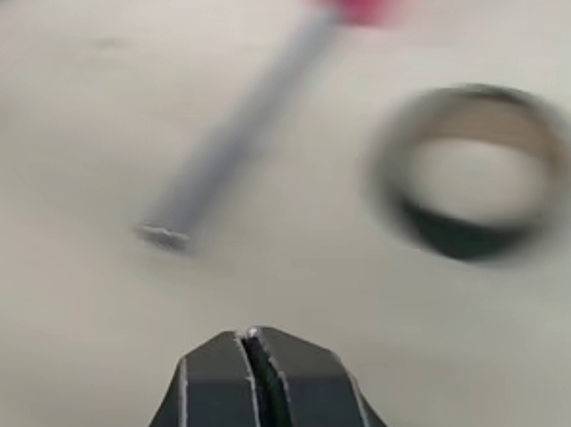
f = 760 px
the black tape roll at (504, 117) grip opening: 2 inches
